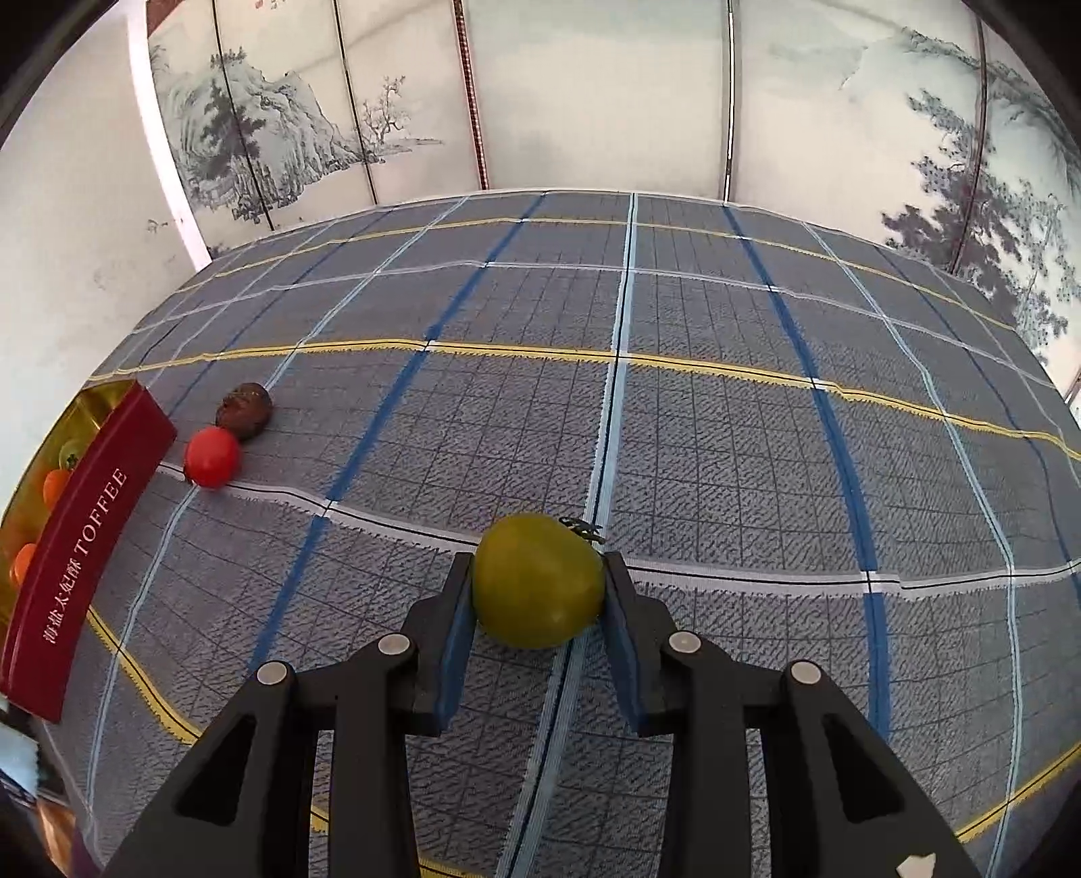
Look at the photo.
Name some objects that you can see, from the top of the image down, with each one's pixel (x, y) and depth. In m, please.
brown round object: [245, 411], 0.177 m
red cherry tomato: [212, 456], 0.154 m

